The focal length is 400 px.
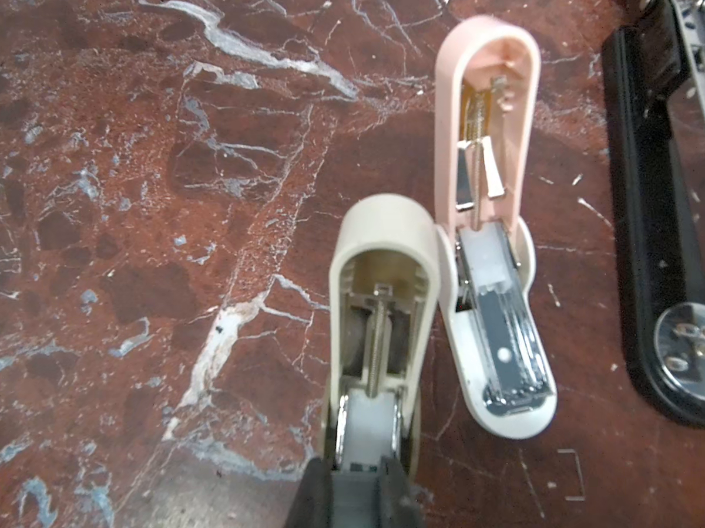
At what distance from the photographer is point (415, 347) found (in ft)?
0.297

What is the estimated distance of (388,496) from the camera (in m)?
0.080

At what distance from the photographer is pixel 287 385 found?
0.136m

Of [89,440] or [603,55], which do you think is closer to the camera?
[89,440]

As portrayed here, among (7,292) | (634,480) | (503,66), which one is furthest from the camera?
(7,292)

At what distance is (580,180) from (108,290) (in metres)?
0.187

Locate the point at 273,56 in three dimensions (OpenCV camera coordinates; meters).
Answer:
(-0.038, -0.092, 0.184)

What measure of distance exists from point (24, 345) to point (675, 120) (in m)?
0.245

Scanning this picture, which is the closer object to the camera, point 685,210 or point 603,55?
point 685,210

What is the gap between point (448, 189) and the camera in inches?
4.54

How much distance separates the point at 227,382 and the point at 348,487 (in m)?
0.068

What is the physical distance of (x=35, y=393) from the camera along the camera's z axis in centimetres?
13.8

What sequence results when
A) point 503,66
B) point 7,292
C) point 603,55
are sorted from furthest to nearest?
1. point 603,55
2. point 7,292
3. point 503,66

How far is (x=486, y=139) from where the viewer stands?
0.110 m

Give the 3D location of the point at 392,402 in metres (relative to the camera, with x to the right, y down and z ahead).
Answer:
(0.009, 0.031, 0.096)

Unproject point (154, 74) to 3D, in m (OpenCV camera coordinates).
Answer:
(-0.093, -0.083, 0.183)

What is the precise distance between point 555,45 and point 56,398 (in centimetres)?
24.3

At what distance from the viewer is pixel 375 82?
17.7 cm

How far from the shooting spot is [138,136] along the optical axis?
172 mm

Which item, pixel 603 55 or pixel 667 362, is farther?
pixel 603 55

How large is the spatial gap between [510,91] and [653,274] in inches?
3.34

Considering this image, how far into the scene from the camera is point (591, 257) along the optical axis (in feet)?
0.485

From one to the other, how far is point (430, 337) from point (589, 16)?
0.543 ft
